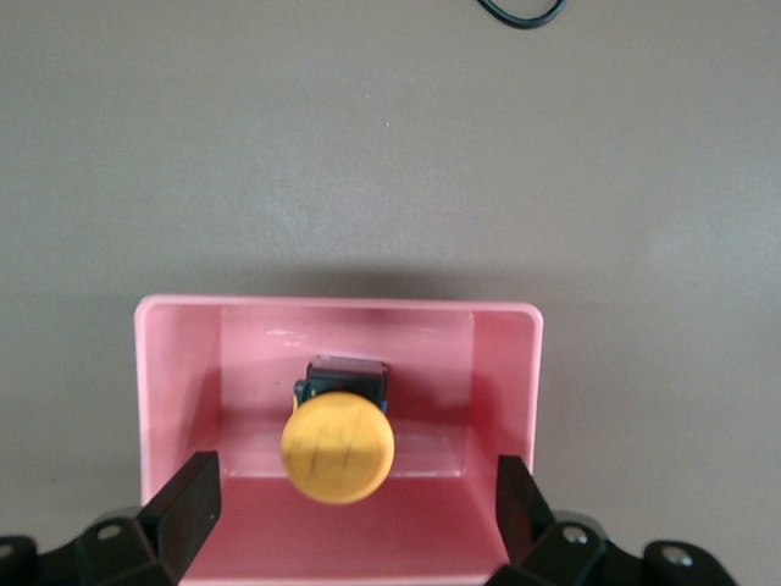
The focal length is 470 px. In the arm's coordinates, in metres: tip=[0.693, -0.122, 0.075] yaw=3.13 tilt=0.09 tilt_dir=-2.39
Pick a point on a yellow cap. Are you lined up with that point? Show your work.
Yellow cap: at (337, 436)
Where the gripper would land: (362, 466)
Error right in the image ≈ -0.008 m
Error up in the image ≈ 0.012 m
Image right, in the arm's axes = (cos(yaw), sin(yaw)) = (cos(3.13), sin(3.13)) = (-1.000, 0.012)
Image up, in the arm's axes = (-sin(yaw), cos(yaw)) = (-0.012, -1.000)
Move = error right × image right + error up × image up = -0.008 × (-1.000, 0.012) + 0.012 × (-0.012, -1.000) = (0.008, -0.012) m
New position = tip + move = (0.693, -0.122) + (0.008, -0.012) = (0.701, -0.134) m
Distance to move = √(0.008² + (-0.012)²) = 0.014 m
Lined up (within 0.02 m)? 0.014 < 0.02, so yes
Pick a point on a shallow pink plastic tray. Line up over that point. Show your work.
Shallow pink plastic tray: at (221, 359)
Where the gripper would land: (362, 466)
Error right in the image ≈ -0.068 m
Error up in the image ≈ 0.024 m
Image right, in the arm's axes = (cos(yaw), sin(yaw)) = (cos(3.13), sin(3.13)) = (-1.000, 0.012)
Image up, in the arm's axes = (-sin(yaw), cos(yaw)) = (-0.012, -1.000)
Move = error right × image right + error up × image up = -0.068 × (-1.000, 0.012) + 0.024 × (-0.012, -1.000) = (0.068, -0.025) m
New position = tip + move = (0.693, -0.122) + (0.068, -0.025) = (0.761, -0.147) m
Distance to move = √(0.068² + (-0.025)²) = 0.072 m
Lined up to begin with (within 0.02 m)? 0.072 ≥ 0.02, so no
